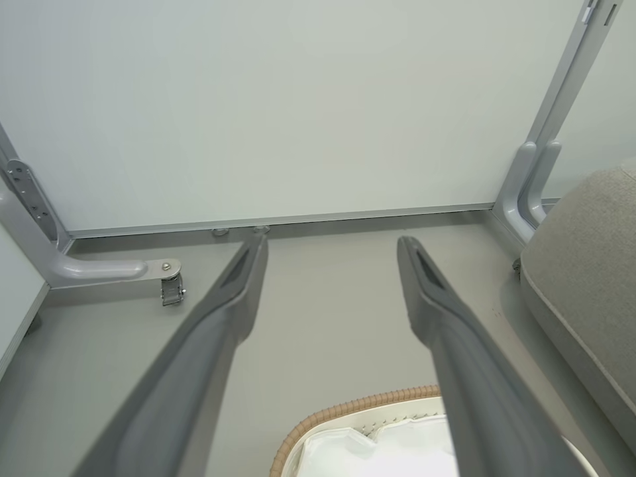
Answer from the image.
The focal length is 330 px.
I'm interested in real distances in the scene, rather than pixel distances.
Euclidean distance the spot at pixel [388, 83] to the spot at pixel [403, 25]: 0.087 metres
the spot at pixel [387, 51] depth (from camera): 0.502 metres
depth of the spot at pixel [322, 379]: 0.517 metres
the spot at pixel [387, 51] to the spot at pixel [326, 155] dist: 0.201 metres
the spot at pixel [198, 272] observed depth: 0.671 metres
